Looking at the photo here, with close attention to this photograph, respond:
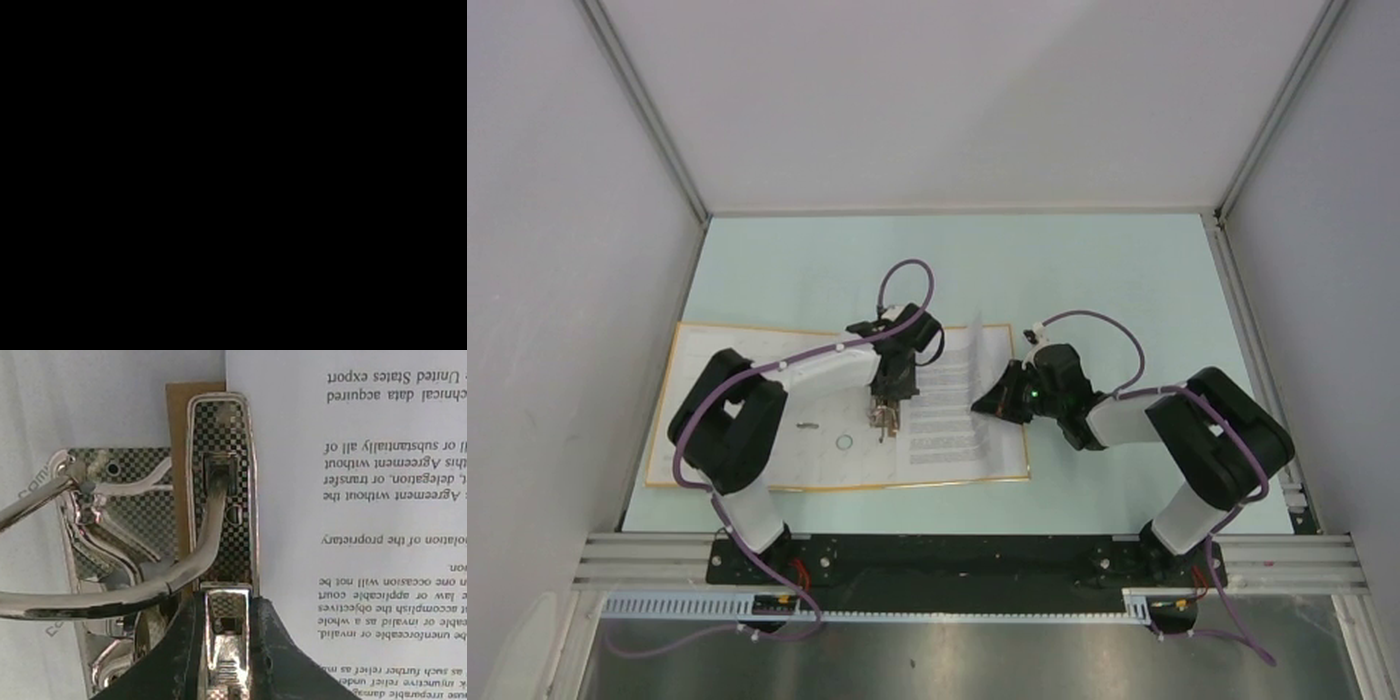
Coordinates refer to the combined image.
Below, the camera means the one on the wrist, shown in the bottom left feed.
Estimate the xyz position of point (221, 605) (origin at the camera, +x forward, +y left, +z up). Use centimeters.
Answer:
(15.1, 0.3, -2.2)

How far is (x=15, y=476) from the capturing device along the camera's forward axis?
0.504 feet

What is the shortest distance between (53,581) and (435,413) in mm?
116

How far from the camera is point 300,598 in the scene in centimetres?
16.0

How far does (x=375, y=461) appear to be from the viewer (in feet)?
0.47

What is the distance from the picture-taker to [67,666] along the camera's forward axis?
17.5cm

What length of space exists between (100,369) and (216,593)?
2.56 inches

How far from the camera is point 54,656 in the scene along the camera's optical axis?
17.4cm

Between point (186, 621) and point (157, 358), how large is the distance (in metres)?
0.07

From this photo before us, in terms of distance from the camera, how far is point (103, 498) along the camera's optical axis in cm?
15.3

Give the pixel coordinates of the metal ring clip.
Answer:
(98, 543)

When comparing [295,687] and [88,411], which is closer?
[295,687]

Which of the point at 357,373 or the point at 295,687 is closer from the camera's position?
the point at 295,687

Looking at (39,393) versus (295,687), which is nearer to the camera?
(295,687)

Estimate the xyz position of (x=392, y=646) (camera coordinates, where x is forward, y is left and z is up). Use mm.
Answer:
(164, -47, -36)

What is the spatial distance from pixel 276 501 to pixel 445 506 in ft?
0.15

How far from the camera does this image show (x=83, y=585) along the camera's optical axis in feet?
0.54

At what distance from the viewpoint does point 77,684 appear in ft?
0.58
